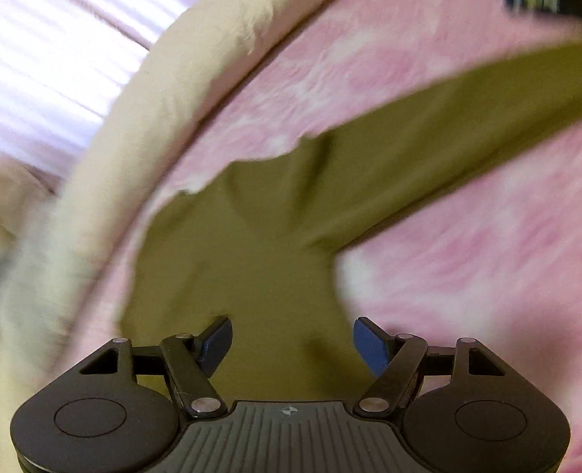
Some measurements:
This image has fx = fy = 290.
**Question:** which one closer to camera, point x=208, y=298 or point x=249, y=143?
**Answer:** Point x=208, y=298.

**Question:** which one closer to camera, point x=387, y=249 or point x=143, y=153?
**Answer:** Point x=387, y=249.

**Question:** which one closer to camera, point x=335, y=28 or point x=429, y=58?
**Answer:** Point x=429, y=58.

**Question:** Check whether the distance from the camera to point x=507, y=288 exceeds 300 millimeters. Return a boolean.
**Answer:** False

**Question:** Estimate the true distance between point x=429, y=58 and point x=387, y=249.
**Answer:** 223 millimeters.

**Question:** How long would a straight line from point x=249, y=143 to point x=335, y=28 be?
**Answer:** 232 millimeters.

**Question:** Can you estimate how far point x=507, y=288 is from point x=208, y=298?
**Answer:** 285 millimeters.

